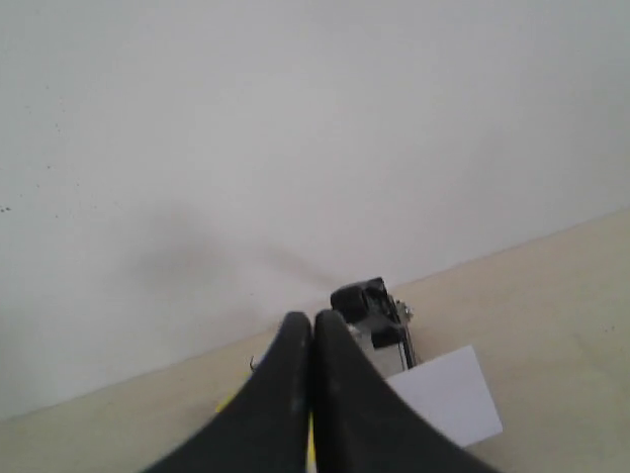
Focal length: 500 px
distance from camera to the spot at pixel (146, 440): 0.607 m
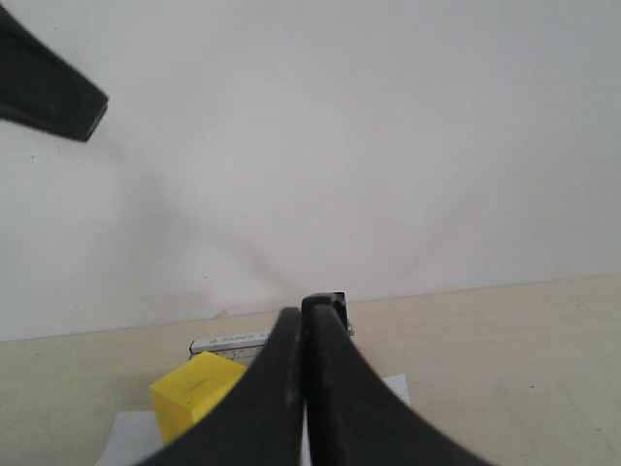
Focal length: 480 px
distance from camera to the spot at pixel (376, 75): 0.591 m
